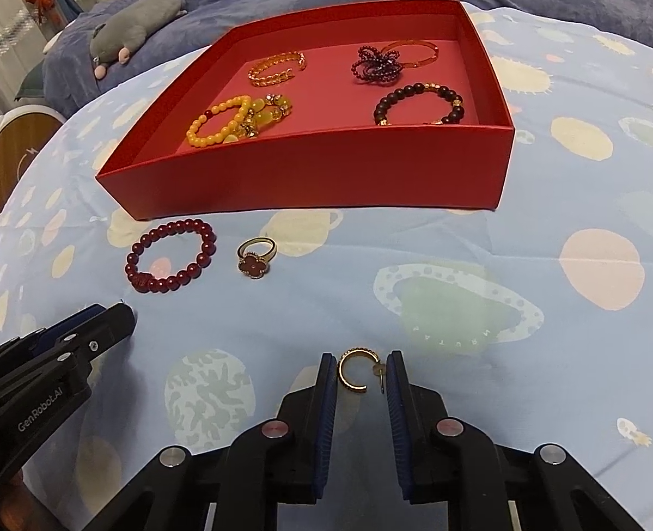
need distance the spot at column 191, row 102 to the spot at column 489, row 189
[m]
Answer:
0.257 m
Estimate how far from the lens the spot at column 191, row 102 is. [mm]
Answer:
262 mm
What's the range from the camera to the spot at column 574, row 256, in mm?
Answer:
127 mm
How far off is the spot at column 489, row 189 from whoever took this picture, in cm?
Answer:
13.9 cm
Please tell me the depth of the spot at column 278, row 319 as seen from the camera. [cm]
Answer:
15.0 cm
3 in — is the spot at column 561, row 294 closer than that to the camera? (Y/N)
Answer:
N
